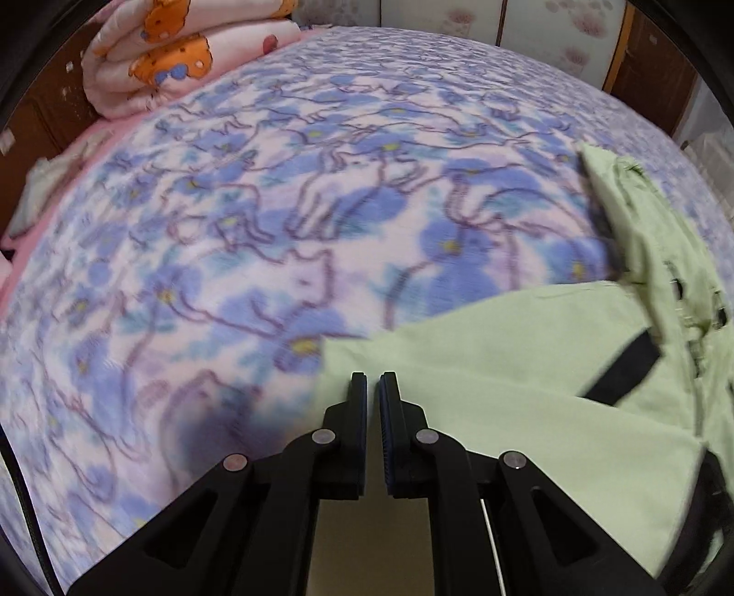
sensor-to-spot at (x=389, y=318) distance = 14.6 cm
the spot at (x=155, y=165) vs the bed at (x=229, y=229) farther = the spot at (x=155, y=165)
deeper of the green jacket at (x=527, y=390) and the spot at (x=301, y=314) = the spot at (x=301, y=314)
